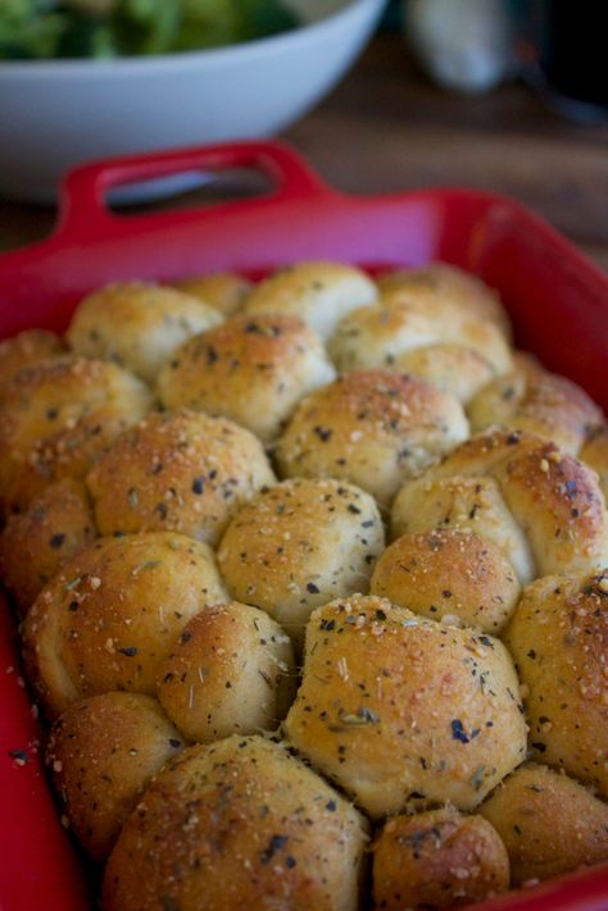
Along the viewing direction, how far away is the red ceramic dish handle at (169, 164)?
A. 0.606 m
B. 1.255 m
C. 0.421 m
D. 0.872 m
A. 0.606 m
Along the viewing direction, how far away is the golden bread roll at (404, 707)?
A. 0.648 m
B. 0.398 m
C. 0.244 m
B. 0.398 m
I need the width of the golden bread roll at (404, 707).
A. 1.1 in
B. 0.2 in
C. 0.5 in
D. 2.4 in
D. 2.4 in
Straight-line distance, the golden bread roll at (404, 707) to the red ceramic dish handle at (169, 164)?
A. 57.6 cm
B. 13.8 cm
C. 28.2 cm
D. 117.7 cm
C. 28.2 cm
